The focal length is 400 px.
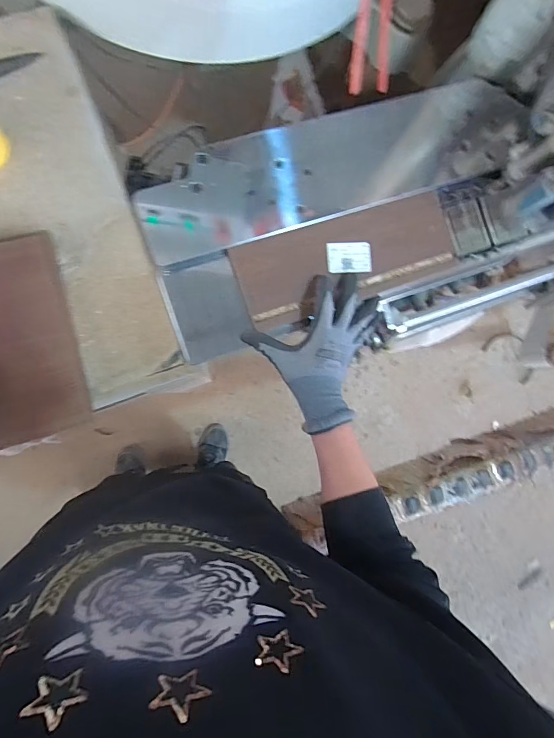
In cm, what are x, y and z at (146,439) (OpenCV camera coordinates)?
(-47.5, 25.5, 144.8)

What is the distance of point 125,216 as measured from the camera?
0.518 meters

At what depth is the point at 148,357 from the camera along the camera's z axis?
20.74 inches

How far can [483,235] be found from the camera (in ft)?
1.955

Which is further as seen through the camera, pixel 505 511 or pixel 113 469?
pixel 505 511

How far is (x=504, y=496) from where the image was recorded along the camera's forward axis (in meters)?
1.704

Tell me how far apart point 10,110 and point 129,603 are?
59.9cm

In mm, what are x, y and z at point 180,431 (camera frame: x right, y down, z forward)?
(-356, 231, 1461)

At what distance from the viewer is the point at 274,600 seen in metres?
0.268

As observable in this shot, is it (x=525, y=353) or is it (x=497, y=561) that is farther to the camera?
(x=497, y=561)

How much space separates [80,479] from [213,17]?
1.361 meters

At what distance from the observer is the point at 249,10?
49.3 centimetres

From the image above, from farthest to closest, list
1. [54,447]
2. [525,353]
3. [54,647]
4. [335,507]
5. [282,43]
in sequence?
[54,447], [525,353], [282,43], [335,507], [54,647]

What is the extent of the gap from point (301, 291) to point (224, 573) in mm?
360

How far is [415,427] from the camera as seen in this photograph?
5.242 feet

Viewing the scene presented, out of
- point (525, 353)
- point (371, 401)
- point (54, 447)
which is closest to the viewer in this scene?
point (525, 353)

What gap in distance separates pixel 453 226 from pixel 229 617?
583 millimetres

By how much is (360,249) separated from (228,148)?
395 mm

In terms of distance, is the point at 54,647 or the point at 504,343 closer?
the point at 54,647

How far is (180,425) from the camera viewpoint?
145.9 centimetres

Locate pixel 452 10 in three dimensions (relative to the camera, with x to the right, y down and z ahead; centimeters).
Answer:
(40.4, -82.5, 91.4)

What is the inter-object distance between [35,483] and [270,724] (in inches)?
56.91

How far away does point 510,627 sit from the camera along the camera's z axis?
1.708 m
